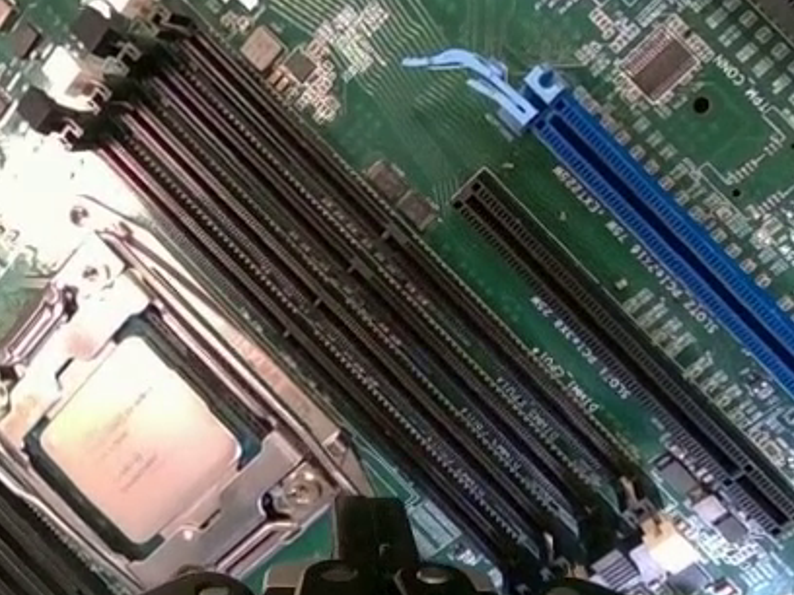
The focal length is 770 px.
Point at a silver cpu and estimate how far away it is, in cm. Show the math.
Pixel: (143, 444)
Edges: (81, 385), (195, 504)
Size in pixels = √((195 - 81)² + (504 - 385)²) = 165 px
Real size ≈ 3.9 cm
Depth = focal length × real size / size in pixels = 770 × 3.9 / 165 = 18.2 cm
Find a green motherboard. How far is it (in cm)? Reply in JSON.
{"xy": [324, 24], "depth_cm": 15.3}
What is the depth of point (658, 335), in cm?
15.0
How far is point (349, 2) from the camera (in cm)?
15.1
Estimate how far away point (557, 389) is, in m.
0.156
